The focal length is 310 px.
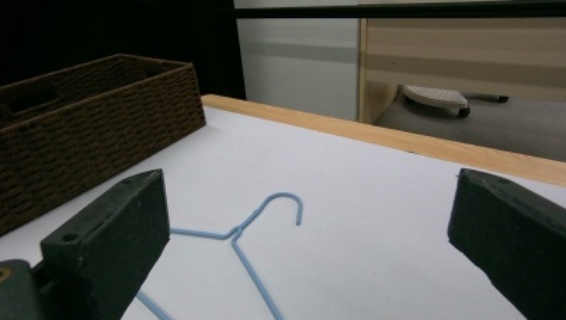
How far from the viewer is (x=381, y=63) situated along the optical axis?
4.668 ft

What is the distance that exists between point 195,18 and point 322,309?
1.404m

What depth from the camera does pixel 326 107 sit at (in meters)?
1.646

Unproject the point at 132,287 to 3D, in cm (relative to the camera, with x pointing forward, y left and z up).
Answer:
(7.3, 3.7, -3.1)

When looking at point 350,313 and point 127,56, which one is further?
point 127,56

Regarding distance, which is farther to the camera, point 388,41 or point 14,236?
point 388,41

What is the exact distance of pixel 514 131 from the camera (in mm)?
1490

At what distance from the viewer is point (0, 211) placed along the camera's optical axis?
0.368m

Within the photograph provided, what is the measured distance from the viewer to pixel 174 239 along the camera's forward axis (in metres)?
0.343

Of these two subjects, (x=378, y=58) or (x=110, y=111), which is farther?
(x=378, y=58)

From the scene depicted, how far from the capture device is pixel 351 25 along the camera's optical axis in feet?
4.506

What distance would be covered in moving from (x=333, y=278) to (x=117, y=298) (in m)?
0.244

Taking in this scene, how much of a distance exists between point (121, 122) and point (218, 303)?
322mm

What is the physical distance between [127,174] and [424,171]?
43.3 cm

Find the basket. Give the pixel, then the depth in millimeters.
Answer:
(66, 146), 406 millimeters

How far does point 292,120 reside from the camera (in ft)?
1.989

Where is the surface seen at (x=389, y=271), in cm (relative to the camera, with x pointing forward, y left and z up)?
(28.2, -9.9, -10.4)

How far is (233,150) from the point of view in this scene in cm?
49.8
